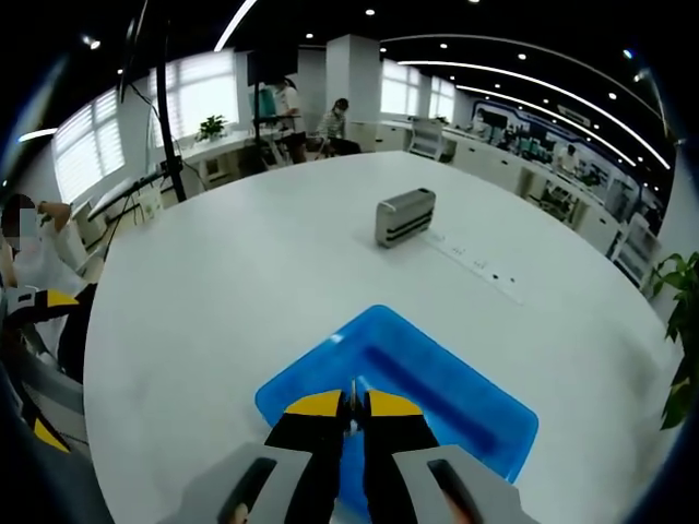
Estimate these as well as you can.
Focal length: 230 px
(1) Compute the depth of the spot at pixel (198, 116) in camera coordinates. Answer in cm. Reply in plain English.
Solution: The z-distance from the camera to the spot at pixel (198, 116) is 244.5 centimeters.
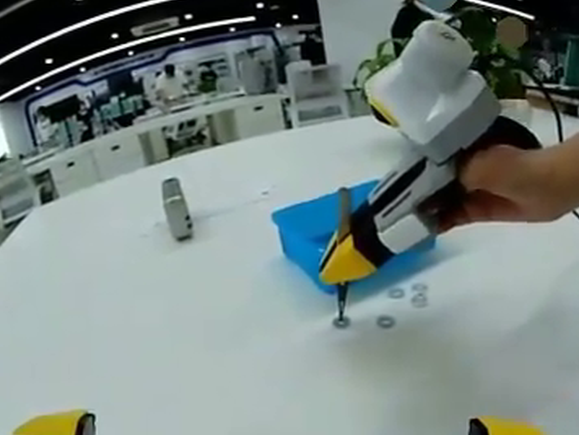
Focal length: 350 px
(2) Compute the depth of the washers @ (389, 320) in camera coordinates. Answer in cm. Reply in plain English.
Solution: The z-distance from the camera to the washers @ (389, 320) is 28.2 centimeters.
